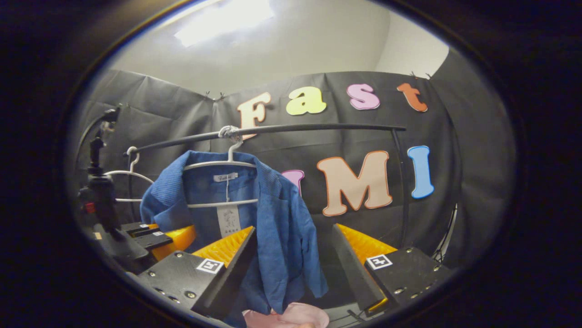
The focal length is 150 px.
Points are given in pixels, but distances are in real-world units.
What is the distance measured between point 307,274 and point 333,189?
42.3cm

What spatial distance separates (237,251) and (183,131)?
900 mm

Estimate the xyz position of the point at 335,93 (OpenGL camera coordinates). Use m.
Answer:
(0.265, 0.520, -0.760)

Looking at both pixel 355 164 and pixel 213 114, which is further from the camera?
pixel 213 114

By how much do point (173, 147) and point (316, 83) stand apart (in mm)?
1006

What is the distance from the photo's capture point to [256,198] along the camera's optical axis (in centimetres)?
31.1

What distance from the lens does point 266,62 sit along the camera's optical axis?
126.1cm

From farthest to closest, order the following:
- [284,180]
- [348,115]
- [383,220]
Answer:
[348,115], [383,220], [284,180]

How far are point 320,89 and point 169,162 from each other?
104.2cm

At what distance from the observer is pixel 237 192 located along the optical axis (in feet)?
0.964

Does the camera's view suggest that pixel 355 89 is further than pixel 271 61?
No

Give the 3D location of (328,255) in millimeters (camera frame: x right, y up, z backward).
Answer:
(179, -488, -573)

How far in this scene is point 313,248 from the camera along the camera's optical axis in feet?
1.206

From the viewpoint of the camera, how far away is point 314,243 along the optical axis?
366 mm

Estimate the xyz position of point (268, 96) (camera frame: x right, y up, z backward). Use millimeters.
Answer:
(-160, 534, -840)

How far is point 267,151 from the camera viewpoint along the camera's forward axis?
0.767 meters

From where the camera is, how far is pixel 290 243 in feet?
1.193

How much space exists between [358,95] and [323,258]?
104.7 centimetres

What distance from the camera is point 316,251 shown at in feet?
1.220

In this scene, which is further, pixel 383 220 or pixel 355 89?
pixel 355 89

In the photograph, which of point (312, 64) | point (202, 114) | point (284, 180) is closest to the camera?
point (284, 180)

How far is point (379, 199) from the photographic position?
0.575 m

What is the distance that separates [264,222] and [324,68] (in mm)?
1580
